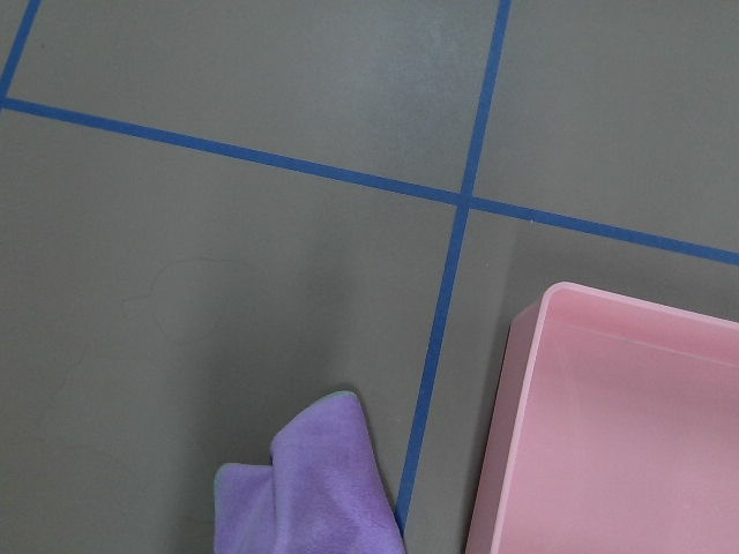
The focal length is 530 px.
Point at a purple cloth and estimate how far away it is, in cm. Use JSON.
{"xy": [314, 502], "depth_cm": 33.5}
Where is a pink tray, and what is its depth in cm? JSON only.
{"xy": [612, 456], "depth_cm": 40.1}
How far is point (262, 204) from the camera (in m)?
0.434
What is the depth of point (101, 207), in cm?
43.4
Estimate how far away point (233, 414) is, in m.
0.409
